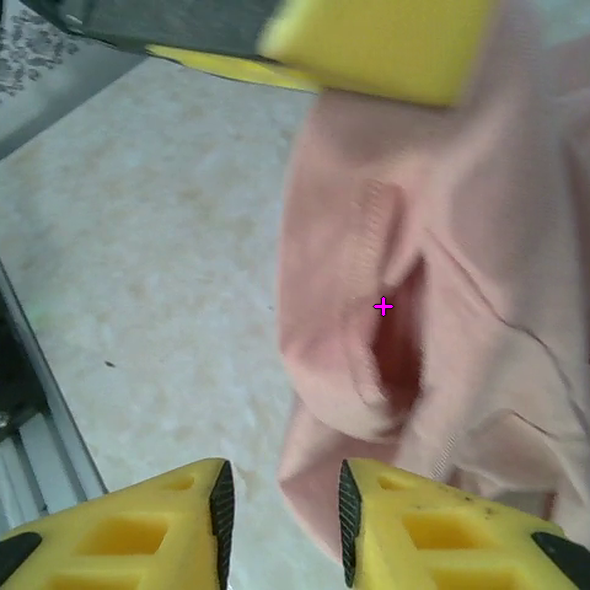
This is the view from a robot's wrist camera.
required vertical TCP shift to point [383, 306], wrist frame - Up by 1.3cm
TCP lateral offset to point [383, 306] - Right by 2.7cm
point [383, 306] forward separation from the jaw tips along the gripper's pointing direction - 5.1cm
